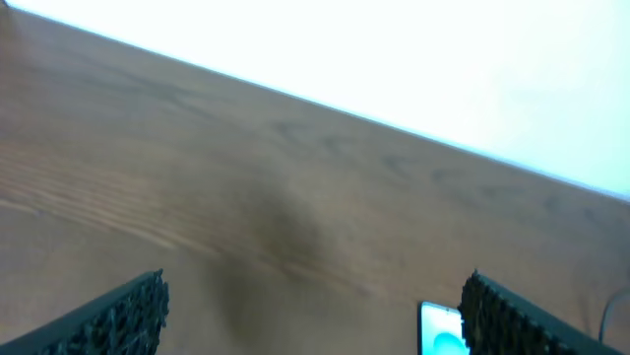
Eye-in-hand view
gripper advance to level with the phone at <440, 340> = 186 mm
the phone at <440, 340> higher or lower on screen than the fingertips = lower
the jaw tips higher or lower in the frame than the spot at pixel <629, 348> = higher
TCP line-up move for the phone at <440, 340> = 148 mm to the right, 270 mm down
